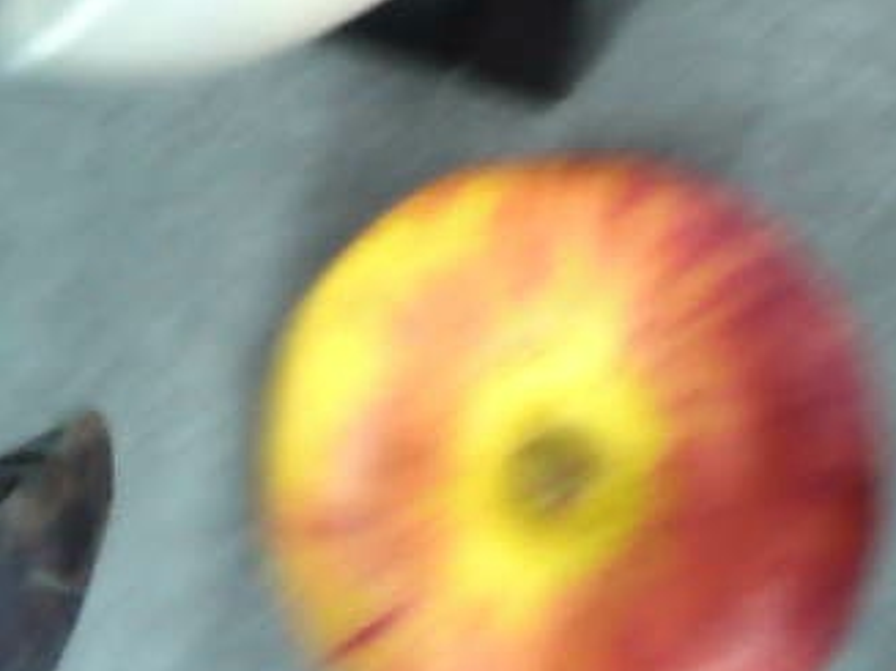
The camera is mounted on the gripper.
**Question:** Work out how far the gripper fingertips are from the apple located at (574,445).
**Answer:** Measured from the fingertips, the apple located at (574,445) is 0.4 centimeters away.

